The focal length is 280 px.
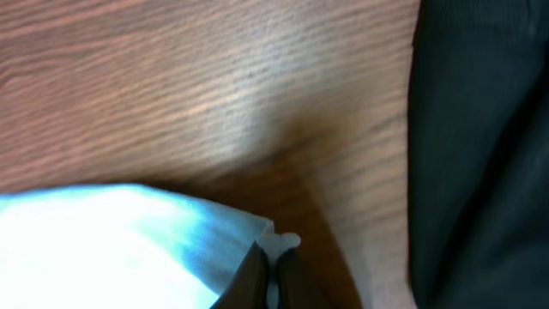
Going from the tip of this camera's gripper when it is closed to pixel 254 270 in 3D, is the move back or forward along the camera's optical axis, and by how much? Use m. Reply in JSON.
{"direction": "back", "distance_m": 0.026}

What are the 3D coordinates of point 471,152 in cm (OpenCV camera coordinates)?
(9.7, -0.1, 13.5)

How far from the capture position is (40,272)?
0.594 feet

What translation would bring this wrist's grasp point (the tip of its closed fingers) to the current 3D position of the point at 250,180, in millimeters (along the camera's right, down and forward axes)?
(-12, -19, 62)

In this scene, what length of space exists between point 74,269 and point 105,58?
0.137 metres

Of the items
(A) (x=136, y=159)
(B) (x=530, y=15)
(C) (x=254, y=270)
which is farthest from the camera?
(A) (x=136, y=159)

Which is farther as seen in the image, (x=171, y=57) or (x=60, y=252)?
(x=60, y=252)

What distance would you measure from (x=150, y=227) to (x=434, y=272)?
0.163 m

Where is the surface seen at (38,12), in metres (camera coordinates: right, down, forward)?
(-0.126, -0.076, 0.148)

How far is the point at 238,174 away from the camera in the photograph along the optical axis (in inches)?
6.18

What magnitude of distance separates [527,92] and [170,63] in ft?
0.568

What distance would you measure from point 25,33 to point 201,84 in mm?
101

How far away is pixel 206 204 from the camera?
15.9 centimetres

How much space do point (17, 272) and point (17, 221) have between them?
36 millimetres

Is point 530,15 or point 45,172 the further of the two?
point 45,172

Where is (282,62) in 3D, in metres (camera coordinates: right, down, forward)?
(0.006, -0.047, 0.145)

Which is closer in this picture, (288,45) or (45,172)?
(288,45)

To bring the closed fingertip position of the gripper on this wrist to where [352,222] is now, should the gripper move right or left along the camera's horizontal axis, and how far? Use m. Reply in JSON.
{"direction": "right", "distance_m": 0.046}

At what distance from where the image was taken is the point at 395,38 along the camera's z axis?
0.456ft

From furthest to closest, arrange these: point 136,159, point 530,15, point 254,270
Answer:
point 136,159
point 530,15
point 254,270

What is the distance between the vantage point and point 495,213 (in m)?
0.129

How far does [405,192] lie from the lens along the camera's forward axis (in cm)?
15.2

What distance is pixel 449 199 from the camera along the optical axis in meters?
0.141

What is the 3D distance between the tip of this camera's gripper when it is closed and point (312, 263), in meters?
0.079

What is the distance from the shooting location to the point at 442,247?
0.476 feet

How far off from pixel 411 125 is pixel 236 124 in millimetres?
92

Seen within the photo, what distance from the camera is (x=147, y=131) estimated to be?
0.156 metres
